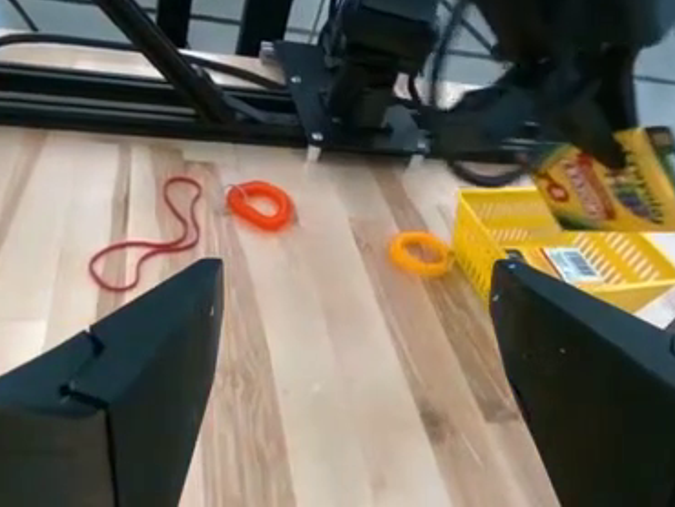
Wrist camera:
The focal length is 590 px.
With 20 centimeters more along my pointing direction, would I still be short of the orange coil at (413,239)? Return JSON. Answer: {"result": true}
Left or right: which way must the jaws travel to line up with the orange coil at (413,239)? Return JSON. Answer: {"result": "right"}
